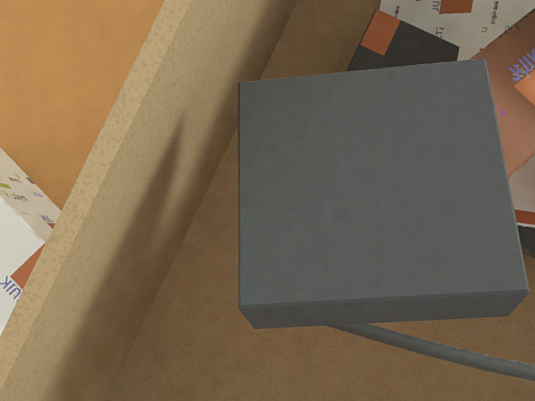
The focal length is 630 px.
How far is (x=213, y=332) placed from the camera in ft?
1.25

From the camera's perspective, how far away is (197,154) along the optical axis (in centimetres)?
29.5

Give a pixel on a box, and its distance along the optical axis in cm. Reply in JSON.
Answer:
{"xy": [374, 199], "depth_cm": 19.1}

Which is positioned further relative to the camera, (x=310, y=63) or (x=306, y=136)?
(x=310, y=63)

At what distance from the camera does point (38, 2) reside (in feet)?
1.30

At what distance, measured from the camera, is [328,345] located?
0.38 meters

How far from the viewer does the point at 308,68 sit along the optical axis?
0.39 m

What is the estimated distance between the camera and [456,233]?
184 mm

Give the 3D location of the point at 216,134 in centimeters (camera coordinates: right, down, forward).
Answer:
(-2.6, -3.3, 32.4)

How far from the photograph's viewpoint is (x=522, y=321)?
38.1cm

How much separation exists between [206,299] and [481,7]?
0.744 feet

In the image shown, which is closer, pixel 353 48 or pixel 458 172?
pixel 458 172

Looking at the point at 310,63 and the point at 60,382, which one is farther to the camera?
the point at 310,63

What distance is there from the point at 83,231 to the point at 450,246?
10.3cm

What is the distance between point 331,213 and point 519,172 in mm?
171

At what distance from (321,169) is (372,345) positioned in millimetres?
212

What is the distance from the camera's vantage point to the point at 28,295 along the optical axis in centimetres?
16.7

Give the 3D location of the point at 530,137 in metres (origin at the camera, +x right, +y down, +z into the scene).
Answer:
(0.099, -0.024, 0.240)
